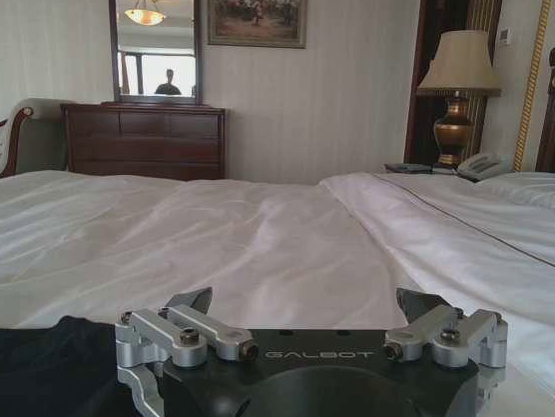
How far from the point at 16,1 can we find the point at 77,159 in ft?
4.49

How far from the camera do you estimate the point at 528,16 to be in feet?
6.09

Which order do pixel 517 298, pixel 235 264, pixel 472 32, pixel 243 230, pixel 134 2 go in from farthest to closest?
pixel 134 2 > pixel 472 32 > pixel 243 230 > pixel 235 264 > pixel 517 298

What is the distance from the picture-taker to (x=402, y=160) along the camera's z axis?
3.47 meters

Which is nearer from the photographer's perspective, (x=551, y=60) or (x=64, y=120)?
(x=551, y=60)

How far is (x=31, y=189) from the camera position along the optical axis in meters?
1.17

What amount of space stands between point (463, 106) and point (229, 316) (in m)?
2.03

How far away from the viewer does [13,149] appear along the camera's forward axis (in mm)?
2596

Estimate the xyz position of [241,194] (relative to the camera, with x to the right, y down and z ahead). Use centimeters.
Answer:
(-11.4, -4.4, 123.2)

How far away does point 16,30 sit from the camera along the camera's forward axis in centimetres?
307.9

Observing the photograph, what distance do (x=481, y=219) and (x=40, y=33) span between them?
3.54 metres

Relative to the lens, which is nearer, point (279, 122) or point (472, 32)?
point (472, 32)

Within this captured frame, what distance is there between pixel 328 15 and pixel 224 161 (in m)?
1.49

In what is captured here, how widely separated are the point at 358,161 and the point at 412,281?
9.505ft

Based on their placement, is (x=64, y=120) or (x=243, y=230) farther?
(x=64, y=120)

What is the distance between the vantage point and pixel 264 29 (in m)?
3.15

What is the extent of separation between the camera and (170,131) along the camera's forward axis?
9.377 ft

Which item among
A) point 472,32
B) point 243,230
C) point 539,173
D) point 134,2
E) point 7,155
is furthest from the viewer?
point 134,2

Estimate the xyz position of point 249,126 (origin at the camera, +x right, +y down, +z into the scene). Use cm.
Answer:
(-24.3, -70.2, 335.1)

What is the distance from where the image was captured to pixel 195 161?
9.575ft

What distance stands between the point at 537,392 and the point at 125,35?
11.319 feet

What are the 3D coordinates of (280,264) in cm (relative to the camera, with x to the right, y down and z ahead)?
(0.6, 9.6, 67.0)

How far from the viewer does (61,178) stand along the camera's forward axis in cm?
133.7
